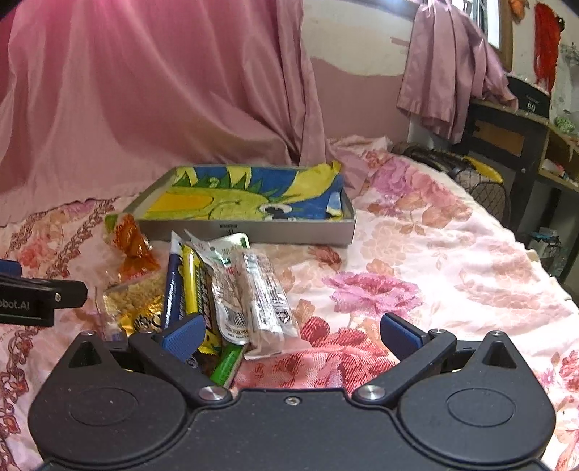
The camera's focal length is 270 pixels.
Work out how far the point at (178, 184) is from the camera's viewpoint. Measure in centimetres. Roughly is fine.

53cm

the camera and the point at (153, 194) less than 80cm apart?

yes

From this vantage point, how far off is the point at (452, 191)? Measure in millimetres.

411mm

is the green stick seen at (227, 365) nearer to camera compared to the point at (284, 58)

yes

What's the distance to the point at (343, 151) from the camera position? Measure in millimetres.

591mm

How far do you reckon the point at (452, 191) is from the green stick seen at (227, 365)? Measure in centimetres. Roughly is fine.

44cm

